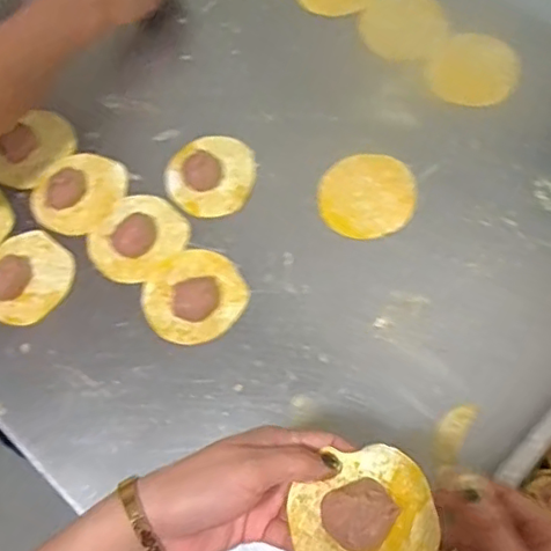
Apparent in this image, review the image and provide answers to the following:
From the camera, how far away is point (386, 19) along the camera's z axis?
658 mm

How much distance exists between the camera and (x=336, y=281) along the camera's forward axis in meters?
0.56

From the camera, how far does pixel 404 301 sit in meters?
0.54

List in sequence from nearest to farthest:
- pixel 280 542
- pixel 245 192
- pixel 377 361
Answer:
pixel 280 542
pixel 377 361
pixel 245 192

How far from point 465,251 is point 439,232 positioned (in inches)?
1.09

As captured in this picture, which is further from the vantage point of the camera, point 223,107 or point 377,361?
point 223,107

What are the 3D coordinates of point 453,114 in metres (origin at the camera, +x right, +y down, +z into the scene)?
(0.162, -0.147, 0.606)

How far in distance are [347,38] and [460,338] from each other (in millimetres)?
318

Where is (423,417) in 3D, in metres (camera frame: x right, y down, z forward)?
(0.114, 0.109, 0.507)

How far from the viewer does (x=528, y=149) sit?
23.27 inches

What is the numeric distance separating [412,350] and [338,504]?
203 mm

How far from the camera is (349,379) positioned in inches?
20.59

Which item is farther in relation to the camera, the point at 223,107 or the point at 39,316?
the point at 223,107

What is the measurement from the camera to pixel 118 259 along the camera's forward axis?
576 mm

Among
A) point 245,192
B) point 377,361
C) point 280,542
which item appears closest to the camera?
point 280,542

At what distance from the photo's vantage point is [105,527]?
33.7 centimetres

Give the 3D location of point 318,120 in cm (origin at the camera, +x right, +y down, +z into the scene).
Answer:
(4.1, -14.3, 62.3)

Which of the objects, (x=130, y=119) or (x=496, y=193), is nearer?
(x=496, y=193)

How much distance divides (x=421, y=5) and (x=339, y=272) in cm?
29.4

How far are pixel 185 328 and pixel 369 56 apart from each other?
31.9 centimetres

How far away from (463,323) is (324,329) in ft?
0.37

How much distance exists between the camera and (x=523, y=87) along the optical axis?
62.5cm

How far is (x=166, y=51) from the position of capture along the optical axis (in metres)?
0.68
